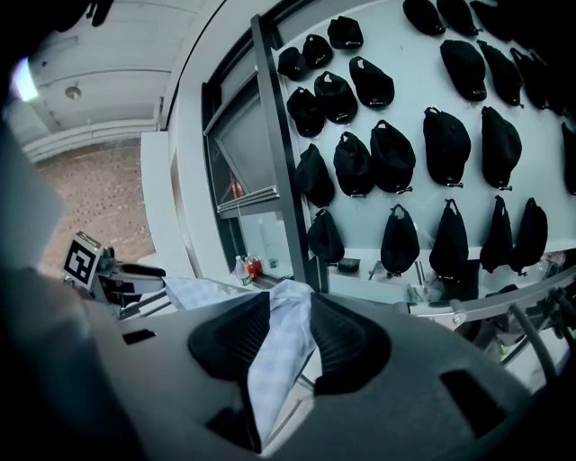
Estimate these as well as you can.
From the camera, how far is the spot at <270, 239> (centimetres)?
113.8 cm

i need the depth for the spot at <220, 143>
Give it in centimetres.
111.3 cm

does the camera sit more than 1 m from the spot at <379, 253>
no

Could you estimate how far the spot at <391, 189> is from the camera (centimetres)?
38.3 cm

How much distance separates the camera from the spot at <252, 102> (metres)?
0.725 m

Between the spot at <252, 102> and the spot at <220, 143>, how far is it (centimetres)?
57.3 cm

